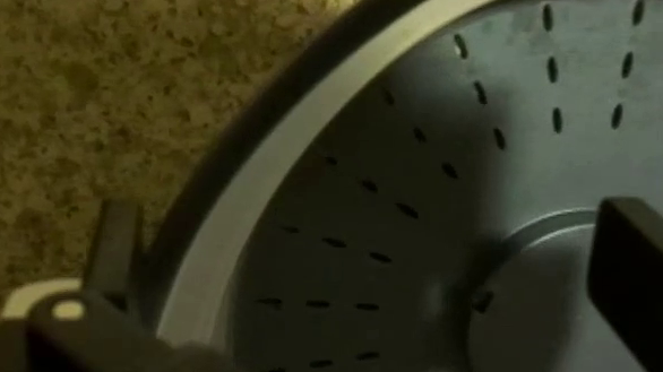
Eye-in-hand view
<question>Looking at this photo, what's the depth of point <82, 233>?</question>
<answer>24.0 centimeters</answer>
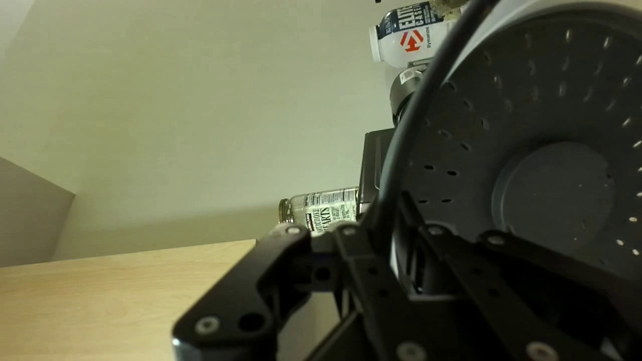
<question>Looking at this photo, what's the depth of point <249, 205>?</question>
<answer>119.4 centimeters</answer>
